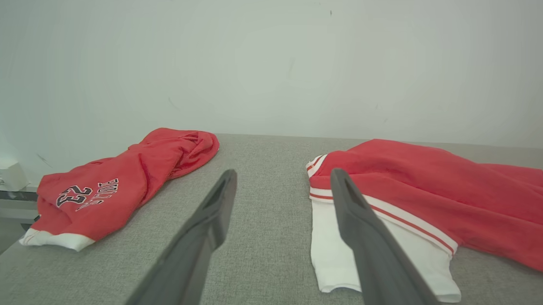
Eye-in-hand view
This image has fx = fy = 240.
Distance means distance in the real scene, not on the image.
**how far apart point [530, 173] and point [271, 144]
A rough figure will do. Reply in plain English.**
My estimate is 39 cm.

**how far apart point [222, 24] and point [236, 45]
A rough figure will do. Reply in plain English.**
My estimate is 5 cm.

**how far apart point [315, 115] and point [471, 175]
A rough figure will do. Reply in plain English.**
My estimate is 42 cm.

**camera to point [315, 115] distance pls
A rough figure will do. Reply in plain English.**
The camera is 65 cm from point [315, 115].

**Tell me the distance from the camera to point [471, 175]. A rough figure will do. Reply in plain English.**
Maybe 26 cm.

